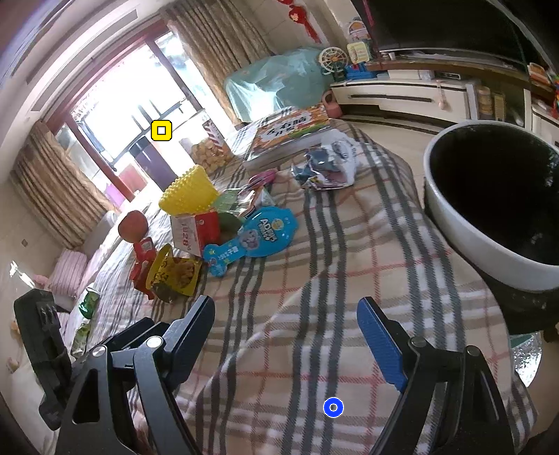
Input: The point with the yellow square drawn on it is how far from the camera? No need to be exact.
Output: 300 centimeters
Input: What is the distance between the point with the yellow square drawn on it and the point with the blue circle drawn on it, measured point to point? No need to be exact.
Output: 418 centimeters
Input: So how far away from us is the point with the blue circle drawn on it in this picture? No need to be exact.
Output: 10 centimeters
